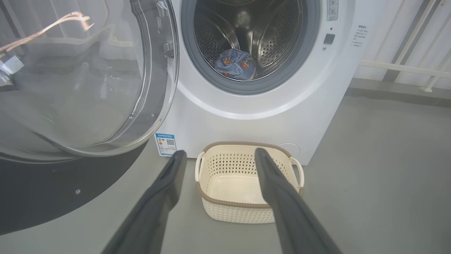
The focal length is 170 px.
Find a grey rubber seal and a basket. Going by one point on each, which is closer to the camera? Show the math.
Grey rubber seal: at (254, 86), depth ≈ 49.4 cm
Basket: at (227, 184), depth ≈ 59.4 cm
Depths: 49.4 < 59.4
Closer: grey rubber seal
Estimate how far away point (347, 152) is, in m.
0.753
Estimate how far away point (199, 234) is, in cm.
45.6
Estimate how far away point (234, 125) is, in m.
0.553
